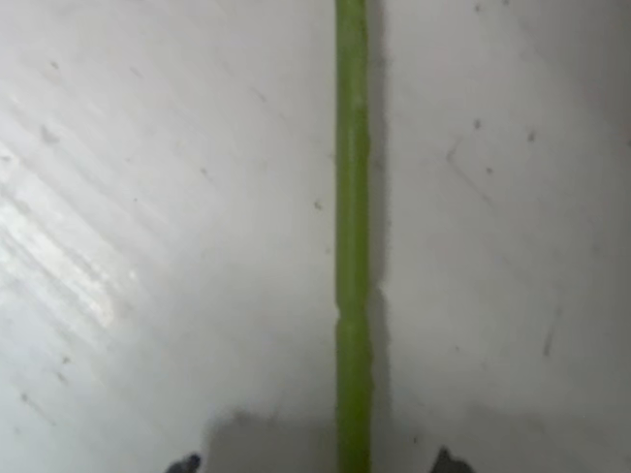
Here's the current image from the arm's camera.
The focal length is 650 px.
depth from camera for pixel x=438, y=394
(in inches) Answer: approx. 4.3 inches
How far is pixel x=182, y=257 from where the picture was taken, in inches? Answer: approx. 4.0 inches
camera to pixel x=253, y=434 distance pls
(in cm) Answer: approx. 10.9 centimeters
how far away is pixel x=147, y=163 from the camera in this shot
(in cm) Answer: approx. 9.9 centimeters
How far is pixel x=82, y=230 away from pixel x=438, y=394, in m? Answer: approx. 0.060 meters
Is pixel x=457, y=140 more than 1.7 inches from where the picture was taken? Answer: yes
